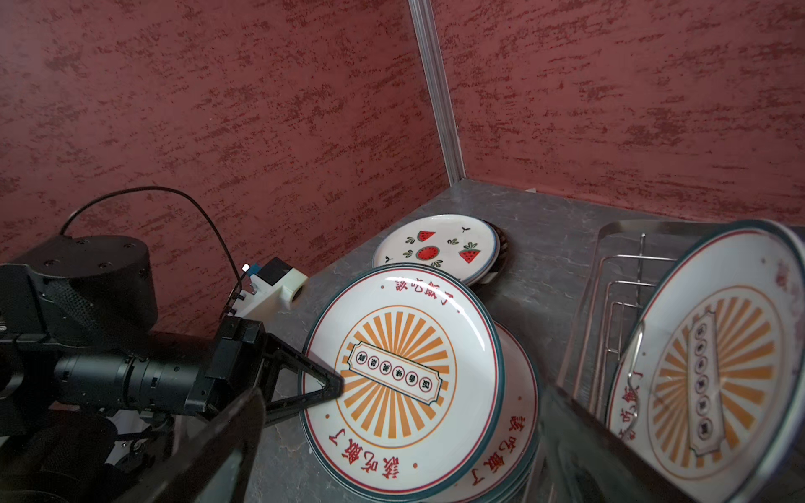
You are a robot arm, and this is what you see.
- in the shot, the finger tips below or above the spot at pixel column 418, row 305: Below.
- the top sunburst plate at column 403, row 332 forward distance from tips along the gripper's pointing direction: 0.144 m.
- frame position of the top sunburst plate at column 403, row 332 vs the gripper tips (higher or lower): Higher.
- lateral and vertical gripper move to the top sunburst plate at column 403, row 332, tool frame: Right by 0.008 m, down by 0.104 m.
